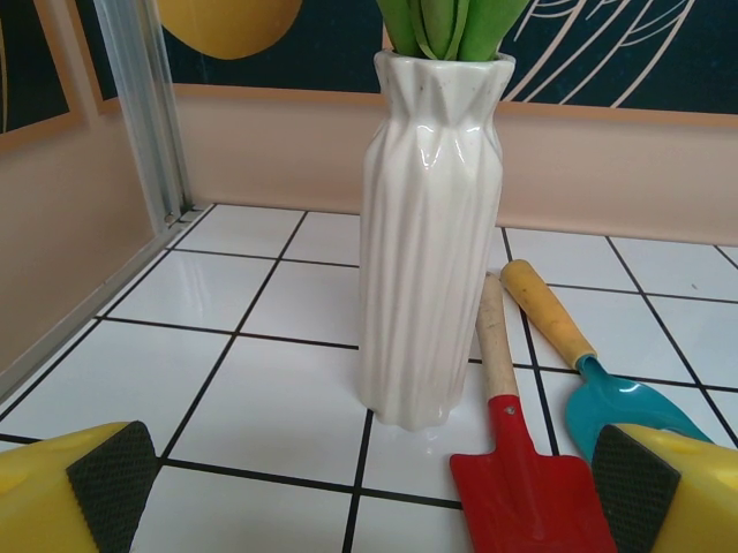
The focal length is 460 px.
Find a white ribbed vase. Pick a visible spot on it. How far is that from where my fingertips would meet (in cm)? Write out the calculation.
Where the fingertips would meet: at (373, 445), depth ≈ 9.4 cm
White ribbed vase: at (434, 156), depth ≈ 16.5 cm
Ahead = object depth - fingertip depth = 16.5 - 9.4 = 7.1 cm
Right of the fingertips ≈ 2.3 cm
Down from the fingertips ≈ -7.9 cm
Total distance = sqrt(ahead^2 + right^2 + down^2) = sqrt(7.1^2 + 2.3^2 + (-7.9)^2) = 10.9 cm
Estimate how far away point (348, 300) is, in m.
0.347
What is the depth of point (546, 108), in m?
0.427
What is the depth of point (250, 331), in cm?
31.4
